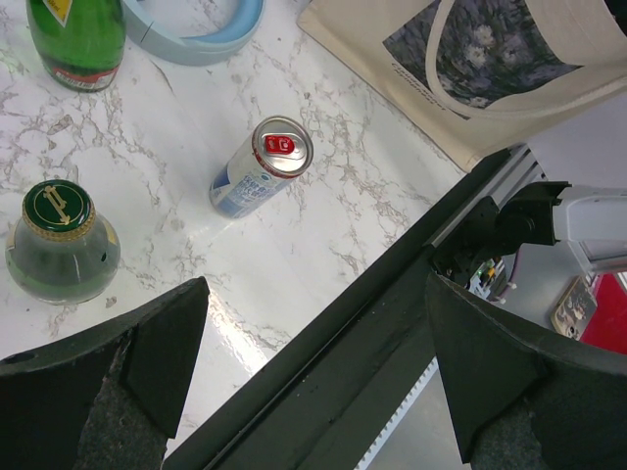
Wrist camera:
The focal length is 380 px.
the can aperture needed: 48 mm.
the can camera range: 297 mm.
